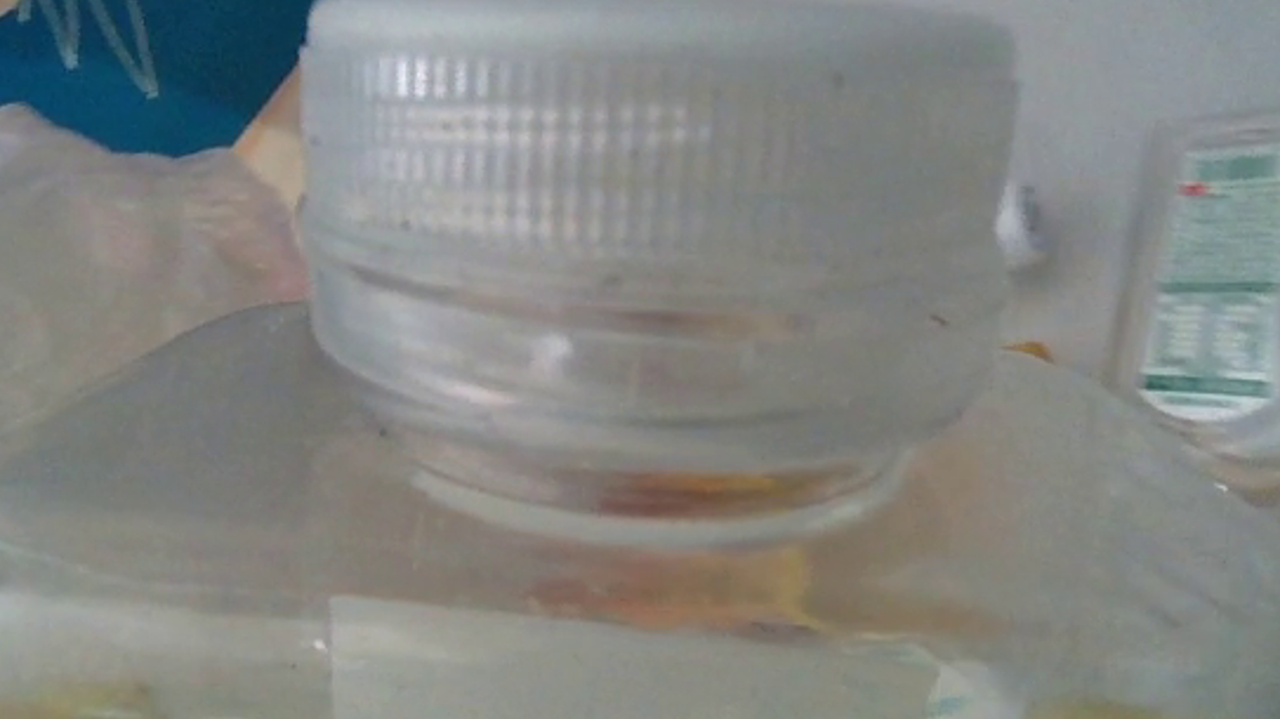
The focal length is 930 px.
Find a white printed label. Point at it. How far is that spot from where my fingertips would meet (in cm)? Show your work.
Where the fingertips would meet: at (571, 715), depth ≈ 9.4 cm
White printed label: at (1210, 366), depth ≈ 24.4 cm
Ahead = object depth - fingertip depth = 24.4 - 9.4 = 15.0 cm
Right of the fingertips ≈ 17.2 cm
Down from the fingertips ≈ -3.8 cm
Total distance = sqrt(ahead^2 + right^2 + down^2) = sqrt(15.0^2 + 17.2^2 + (-3.8)^2) = 23.1 cm
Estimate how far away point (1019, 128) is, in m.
0.360
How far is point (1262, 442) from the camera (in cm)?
23.8
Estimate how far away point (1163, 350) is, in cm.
25.3
